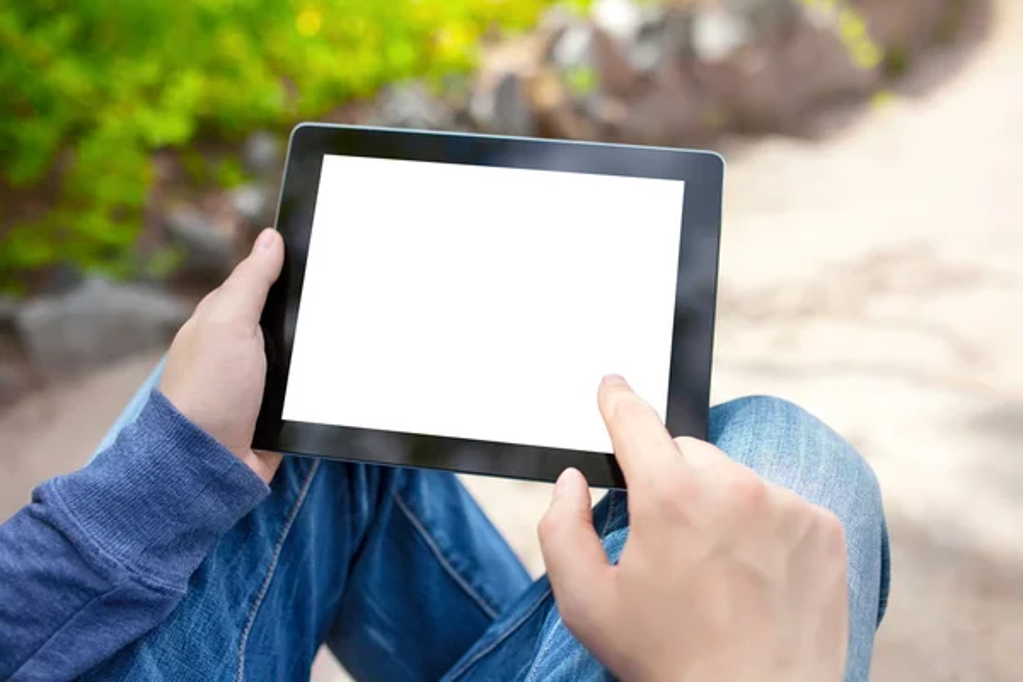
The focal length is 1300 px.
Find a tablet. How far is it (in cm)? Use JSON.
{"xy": [486, 299], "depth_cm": 68.8}
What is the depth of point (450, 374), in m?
0.680
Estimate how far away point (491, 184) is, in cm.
69.4
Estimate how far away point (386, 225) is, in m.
0.699
